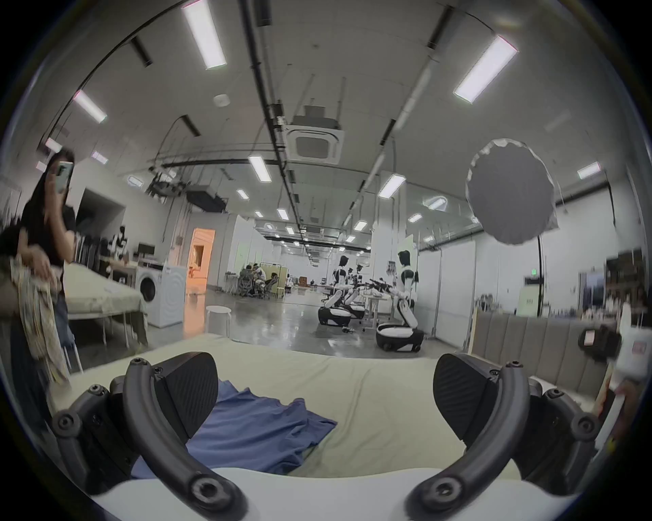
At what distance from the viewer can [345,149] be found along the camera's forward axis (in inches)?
227.99

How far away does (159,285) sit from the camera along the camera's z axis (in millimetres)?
1849

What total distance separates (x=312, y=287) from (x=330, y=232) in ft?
9.026

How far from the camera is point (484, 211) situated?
124.1 centimetres

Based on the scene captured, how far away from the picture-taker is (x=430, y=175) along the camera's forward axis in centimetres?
623.6

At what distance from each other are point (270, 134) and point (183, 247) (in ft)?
21.107

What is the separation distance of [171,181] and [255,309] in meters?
5.901

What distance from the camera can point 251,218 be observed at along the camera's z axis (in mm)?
8550

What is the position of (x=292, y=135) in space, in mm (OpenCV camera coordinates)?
(-575, -2175, 2848)

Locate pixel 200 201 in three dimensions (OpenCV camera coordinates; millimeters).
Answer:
(-4775, -2285, 6129)

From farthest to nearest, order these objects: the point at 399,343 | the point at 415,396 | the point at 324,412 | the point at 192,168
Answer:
the point at 192,168, the point at 399,343, the point at 415,396, the point at 324,412

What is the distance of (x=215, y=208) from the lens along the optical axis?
6808 mm

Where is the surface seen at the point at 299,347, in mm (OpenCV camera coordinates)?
(-388, 1229, 2569)

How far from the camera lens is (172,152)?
5.508 metres

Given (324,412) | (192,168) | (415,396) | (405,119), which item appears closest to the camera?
(324,412)

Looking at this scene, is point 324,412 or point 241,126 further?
point 241,126

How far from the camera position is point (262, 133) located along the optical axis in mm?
5054

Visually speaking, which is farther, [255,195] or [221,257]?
[255,195]

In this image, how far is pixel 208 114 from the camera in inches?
158.65

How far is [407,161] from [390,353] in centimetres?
615.8

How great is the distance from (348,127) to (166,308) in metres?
6.002

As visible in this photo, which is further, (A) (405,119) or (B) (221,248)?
(B) (221,248)

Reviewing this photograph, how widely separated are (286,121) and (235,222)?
4.362 meters
